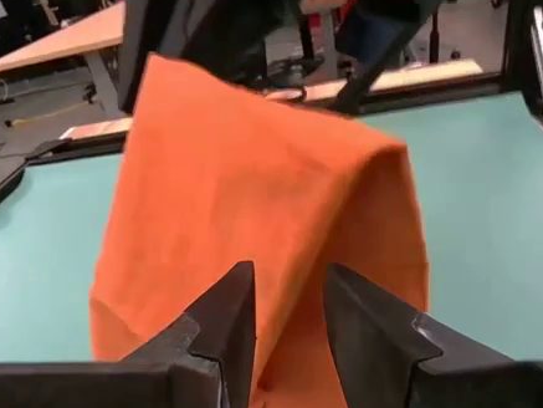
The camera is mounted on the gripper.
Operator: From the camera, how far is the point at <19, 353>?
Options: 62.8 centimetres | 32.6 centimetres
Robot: 32.6 centimetres
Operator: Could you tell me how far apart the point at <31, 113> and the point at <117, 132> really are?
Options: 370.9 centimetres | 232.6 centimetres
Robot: 370.9 centimetres
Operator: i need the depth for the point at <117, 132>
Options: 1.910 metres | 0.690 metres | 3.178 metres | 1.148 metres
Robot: 0.690 metres
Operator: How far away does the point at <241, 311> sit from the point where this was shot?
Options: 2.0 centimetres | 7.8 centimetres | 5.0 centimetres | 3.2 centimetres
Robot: 7.8 centimetres
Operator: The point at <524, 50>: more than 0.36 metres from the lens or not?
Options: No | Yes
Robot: Yes
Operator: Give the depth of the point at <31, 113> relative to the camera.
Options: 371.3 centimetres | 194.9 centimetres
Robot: 371.3 centimetres
